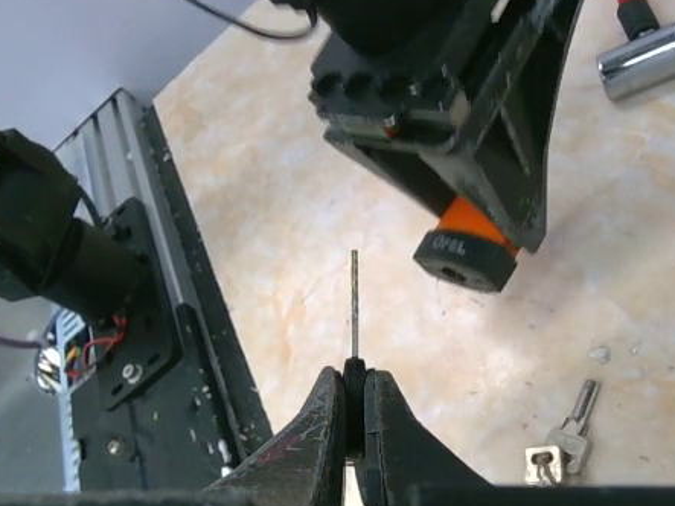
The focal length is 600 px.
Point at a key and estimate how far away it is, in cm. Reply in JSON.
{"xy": [570, 439], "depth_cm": 25.0}
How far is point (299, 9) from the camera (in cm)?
18.8
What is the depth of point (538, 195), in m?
0.241
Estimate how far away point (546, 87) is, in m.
0.219
